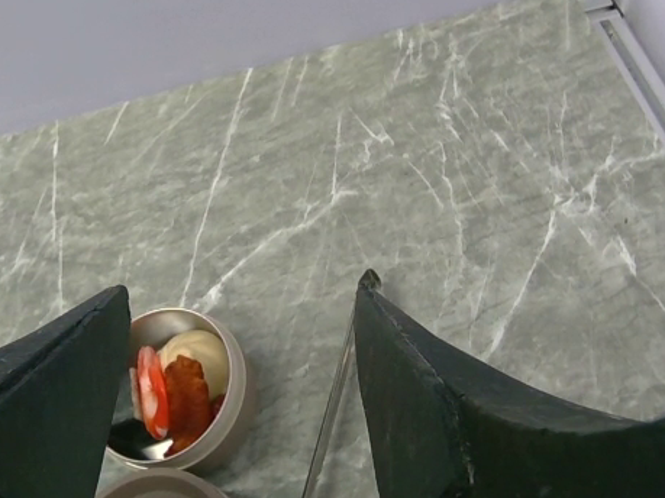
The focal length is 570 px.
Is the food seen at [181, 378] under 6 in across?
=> yep
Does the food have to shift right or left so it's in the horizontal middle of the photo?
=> right
